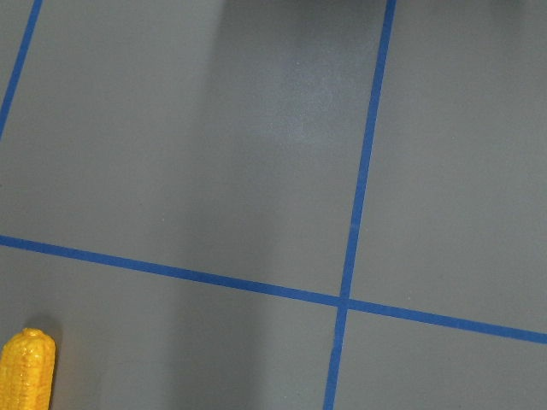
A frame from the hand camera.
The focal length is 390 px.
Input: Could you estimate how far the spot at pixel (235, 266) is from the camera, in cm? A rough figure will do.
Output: 40 centimeters.
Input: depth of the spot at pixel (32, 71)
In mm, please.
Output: Around 426 millimeters.
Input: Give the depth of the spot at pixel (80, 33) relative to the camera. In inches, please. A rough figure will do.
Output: Maybe 17 inches.
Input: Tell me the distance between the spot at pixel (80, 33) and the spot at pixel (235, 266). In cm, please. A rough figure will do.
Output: Around 31 centimeters, point to point.
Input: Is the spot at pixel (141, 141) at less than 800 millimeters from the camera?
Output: yep
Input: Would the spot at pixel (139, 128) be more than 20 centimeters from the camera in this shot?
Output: yep
